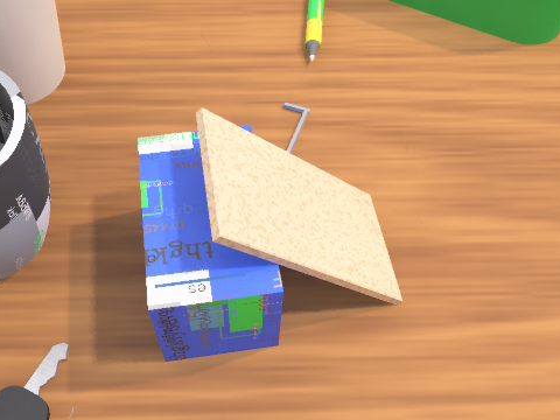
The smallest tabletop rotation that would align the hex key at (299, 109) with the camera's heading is 16°.
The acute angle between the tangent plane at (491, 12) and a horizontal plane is 90°.
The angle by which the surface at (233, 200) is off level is 44°.
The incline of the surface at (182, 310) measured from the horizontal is 89°.
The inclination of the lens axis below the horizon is 56°.
